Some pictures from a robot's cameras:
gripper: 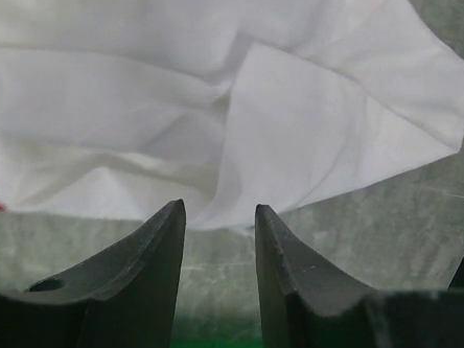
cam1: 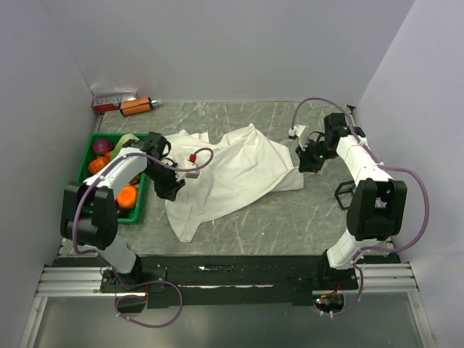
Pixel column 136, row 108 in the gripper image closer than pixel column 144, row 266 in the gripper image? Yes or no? no
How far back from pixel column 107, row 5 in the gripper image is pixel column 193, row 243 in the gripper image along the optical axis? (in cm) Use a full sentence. Measured from the camera, pixel column 193, row 243 in the gripper image sits behind pixel column 107, row 5 in the gripper image by 5.9 cm.
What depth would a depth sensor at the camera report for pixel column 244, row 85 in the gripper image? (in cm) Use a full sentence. The distance between the lens and pixel column 244, row 85 in the gripper image is 18.3 cm.
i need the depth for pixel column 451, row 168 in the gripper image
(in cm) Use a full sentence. The depth of pixel column 451, row 168 in the gripper image is 23.5 cm.
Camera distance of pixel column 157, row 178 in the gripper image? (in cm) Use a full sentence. Seen from the camera, pixel column 157, row 178 in the gripper image lies at a depth of 21.4 cm.
